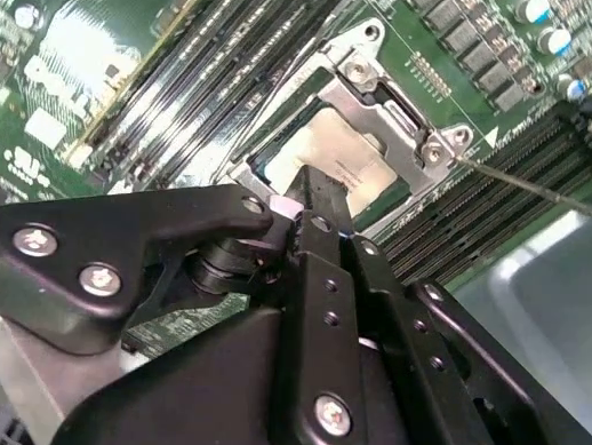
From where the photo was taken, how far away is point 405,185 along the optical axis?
192 millimetres

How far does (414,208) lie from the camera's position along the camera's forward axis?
0.200 metres

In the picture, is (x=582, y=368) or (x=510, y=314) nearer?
(x=582, y=368)

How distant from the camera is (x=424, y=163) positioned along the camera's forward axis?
0.187 metres

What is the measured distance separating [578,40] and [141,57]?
165 mm

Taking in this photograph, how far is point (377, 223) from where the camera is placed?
202mm

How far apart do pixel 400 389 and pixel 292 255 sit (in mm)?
40

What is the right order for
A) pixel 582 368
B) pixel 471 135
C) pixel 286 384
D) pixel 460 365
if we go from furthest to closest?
1. pixel 471 135
2. pixel 582 368
3. pixel 460 365
4. pixel 286 384

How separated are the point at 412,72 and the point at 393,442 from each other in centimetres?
13.9

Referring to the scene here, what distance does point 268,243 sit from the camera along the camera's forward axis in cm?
11.7

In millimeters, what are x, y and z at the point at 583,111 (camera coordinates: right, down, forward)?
(107, -41, 169)

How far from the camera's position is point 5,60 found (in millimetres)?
167

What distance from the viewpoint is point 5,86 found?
172 millimetres

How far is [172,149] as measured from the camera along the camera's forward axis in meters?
0.184

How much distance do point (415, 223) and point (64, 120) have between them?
0.155 m

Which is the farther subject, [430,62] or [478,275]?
[478,275]

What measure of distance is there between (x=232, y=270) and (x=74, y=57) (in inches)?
4.52

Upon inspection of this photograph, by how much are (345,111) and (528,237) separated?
10.9cm

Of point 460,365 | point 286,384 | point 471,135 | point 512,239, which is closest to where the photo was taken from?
point 286,384

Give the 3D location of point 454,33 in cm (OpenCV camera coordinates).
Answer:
(5.6, -6.7, 16.1)

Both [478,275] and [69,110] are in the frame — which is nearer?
[69,110]

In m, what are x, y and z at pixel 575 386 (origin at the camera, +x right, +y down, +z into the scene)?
(0.098, 0.058, 0.161)

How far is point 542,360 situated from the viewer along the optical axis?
174 millimetres
